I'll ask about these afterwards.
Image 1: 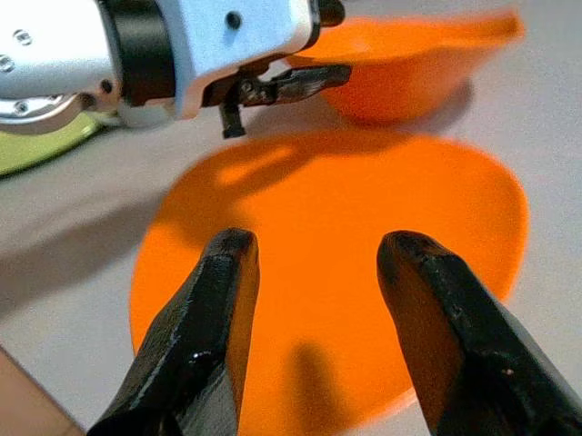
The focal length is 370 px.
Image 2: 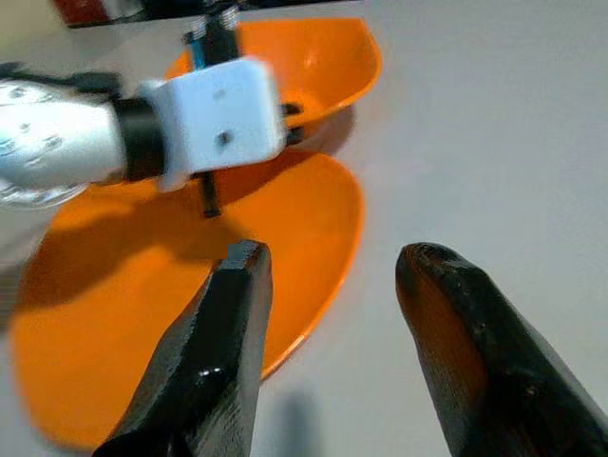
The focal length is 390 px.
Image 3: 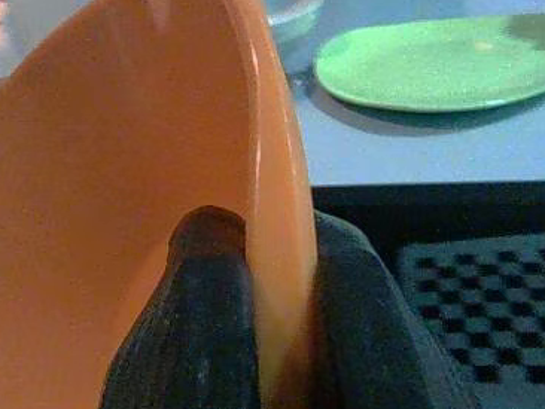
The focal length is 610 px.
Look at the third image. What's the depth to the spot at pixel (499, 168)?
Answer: roughly 380 millimeters
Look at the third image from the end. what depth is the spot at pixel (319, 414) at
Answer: roughly 129 millimeters
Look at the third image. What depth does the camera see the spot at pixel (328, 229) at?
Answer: roughly 80 millimeters
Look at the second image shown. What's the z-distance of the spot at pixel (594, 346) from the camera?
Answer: roughly 153 millimeters
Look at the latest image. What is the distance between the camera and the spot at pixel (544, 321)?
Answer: roughly 853 millimeters
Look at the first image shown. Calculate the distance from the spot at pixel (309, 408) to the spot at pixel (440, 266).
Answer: roughly 87 millimeters
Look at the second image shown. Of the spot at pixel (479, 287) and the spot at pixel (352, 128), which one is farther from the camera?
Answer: the spot at pixel (352, 128)
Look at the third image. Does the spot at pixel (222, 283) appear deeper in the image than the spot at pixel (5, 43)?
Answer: no
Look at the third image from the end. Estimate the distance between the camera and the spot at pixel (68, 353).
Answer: roughly 192 millimeters
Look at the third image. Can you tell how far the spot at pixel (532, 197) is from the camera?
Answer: roughly 364 millimeters
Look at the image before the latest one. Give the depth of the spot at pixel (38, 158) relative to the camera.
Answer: roughly 170 millimeters
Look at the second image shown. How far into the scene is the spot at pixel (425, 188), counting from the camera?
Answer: roughly 238 millimeters
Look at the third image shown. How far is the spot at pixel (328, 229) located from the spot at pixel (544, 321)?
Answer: roughly 865 millimeters
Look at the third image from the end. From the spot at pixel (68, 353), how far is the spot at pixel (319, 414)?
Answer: roughly 141 millimeters
